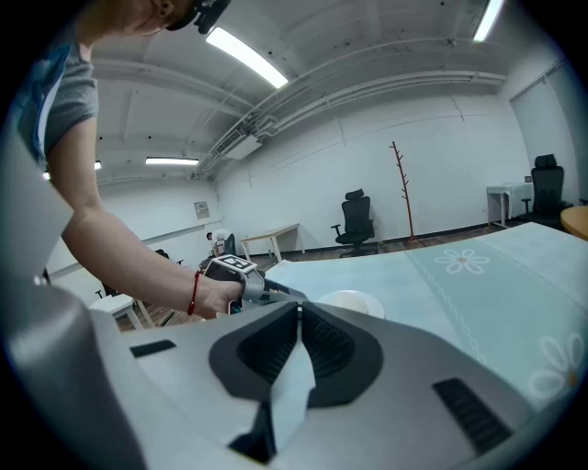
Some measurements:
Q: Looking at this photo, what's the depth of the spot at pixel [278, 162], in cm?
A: about 285.0 cm
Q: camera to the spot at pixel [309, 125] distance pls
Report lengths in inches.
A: about 92.1 in
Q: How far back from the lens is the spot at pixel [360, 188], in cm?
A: about 223.9 cm
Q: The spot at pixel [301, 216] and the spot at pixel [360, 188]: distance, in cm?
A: about 128.2 cm
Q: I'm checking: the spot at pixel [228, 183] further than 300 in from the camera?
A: no
